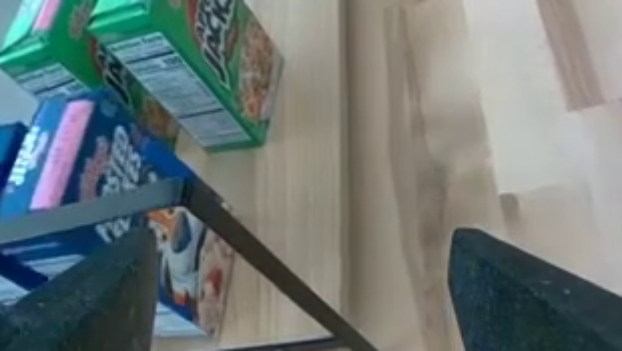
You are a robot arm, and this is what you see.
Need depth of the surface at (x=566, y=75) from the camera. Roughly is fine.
0.38 m

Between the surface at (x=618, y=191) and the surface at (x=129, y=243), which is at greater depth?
The surface at (x=618, y=191)

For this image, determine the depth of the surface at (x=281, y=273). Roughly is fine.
0.26 m

